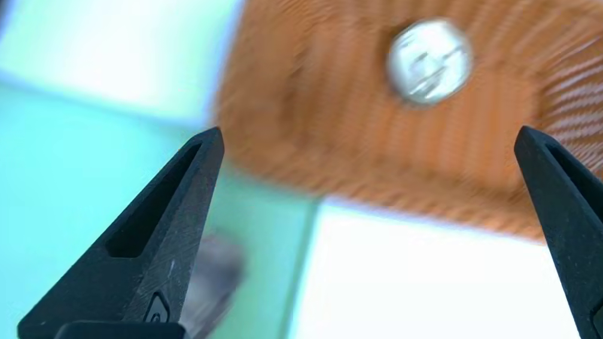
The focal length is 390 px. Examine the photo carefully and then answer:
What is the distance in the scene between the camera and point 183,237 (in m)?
0.091

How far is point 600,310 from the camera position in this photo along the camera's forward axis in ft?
0.241

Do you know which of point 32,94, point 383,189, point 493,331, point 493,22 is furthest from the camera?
point 32,94

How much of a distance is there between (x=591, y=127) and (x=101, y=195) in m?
0.405

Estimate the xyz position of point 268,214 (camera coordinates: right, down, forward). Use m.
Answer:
(-0.027, 0.039, 0.342)

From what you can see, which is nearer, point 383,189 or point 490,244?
point 383,189

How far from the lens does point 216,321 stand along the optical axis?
30.7cm

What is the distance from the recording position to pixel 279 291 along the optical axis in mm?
334

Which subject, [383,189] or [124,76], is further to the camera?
[124,76]

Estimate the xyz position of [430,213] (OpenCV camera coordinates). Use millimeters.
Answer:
(87, 29, 254)

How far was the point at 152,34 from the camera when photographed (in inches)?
14.46

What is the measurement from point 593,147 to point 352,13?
0.227 meters

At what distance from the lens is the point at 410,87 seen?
12.73 inches

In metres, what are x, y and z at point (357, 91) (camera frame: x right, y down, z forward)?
(0.051, -0.070, 0.346)

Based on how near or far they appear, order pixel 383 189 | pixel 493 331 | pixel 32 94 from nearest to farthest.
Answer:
pixel 383 189
pixel 493 331
pixel 32 94

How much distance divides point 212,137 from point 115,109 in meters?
0.283

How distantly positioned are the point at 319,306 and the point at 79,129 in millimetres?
259

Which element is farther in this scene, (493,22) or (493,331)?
(493,331)

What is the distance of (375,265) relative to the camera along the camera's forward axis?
336 millimetres

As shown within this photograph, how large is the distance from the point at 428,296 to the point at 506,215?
11.5cm

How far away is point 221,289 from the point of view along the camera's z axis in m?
0.302

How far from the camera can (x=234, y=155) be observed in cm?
26.5

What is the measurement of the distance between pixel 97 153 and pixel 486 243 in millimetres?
351
